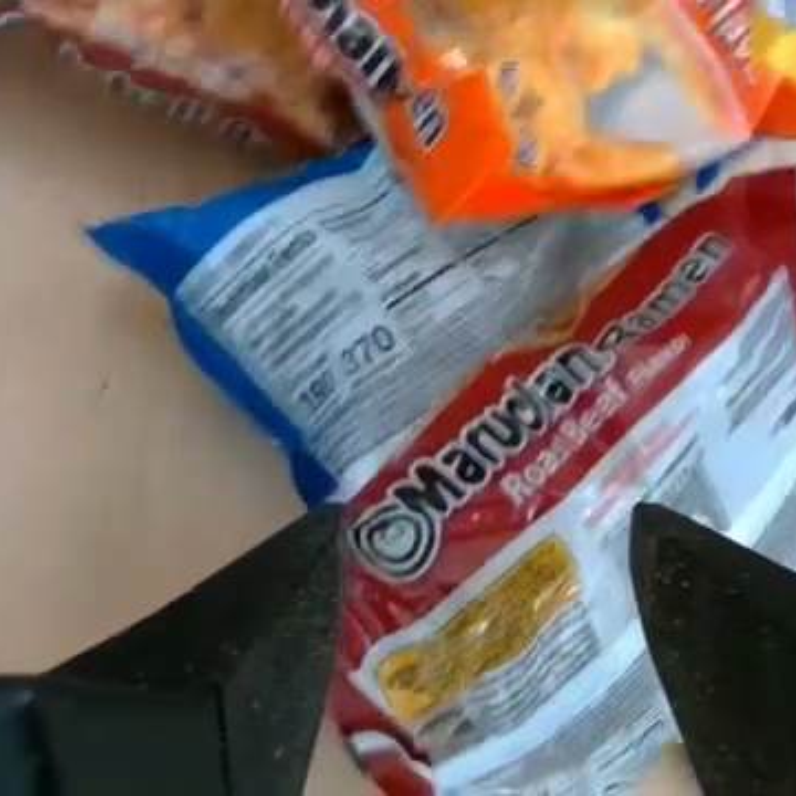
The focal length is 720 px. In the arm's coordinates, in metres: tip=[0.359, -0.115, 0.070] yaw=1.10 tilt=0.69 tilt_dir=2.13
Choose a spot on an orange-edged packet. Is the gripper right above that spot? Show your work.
Orange-edged packet: at (549, 102)
Spot straight below the gripper: (404, 539)
Gap right in the image ≈ 0.019 m
Gap up in the image ≈ 0.082 m
Image right, in the arm's axes = (cos(yaw), sin(yaw)) = (cos(1.10), sin(1.10)) = (0.454, 0.891)
Image up, in the arm's axes = (-sin(yaw), cos(yaw)) = (-0.891, 0.454)
Move = gap right × image right + gap up × image up = 0.019 × (0.454, 0.891) + 0.082 × (-0.891, 0.454) = (-0.064, 0.054) m
Goal = tip + move = (0.359, -0.115) + (-0.064, 0.054) = (0.295, -0.061) m
Distance to move = √((-0.064)² + 0.054²) = 0.084 m
Lined up (within 0.02 m)? 0.084 ≥ 0.02, so no
